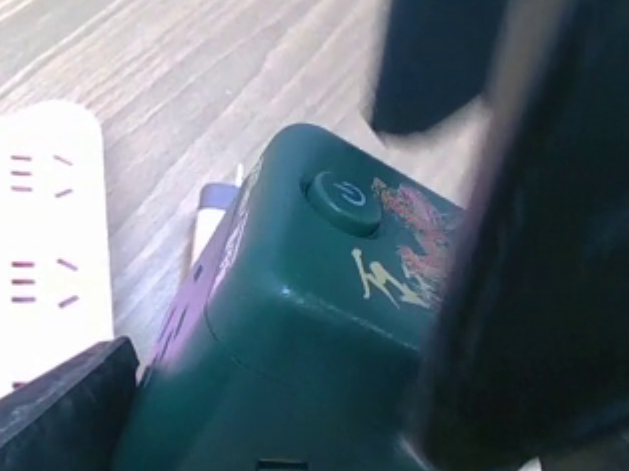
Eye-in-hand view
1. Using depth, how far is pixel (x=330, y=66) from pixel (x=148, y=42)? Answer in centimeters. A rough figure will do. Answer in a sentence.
The Euclidean distance from pixel (x=330, y=66) to pixel (x=148, y=42) measures 9 cm.
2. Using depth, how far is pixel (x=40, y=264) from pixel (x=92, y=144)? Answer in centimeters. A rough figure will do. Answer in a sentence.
The Euclidean distance from pixel (x=40, y=264) to pixel (x=92, y=144) measures 5 cm.
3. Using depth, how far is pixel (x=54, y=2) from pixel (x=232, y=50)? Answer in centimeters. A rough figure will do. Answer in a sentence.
The Euclidean distance from pixel (x=54, y=2) to pixel (x=232, y=50) measures 8 cm.
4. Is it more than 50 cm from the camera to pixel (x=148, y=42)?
No.
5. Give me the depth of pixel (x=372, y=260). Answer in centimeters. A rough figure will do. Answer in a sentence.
Pixel (x=372, y=260) sits 12 cm from the camera.
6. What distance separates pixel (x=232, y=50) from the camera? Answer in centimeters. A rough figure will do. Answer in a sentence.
Pixel (x=232, y=50) lies at roughly 37 cm from the camera.
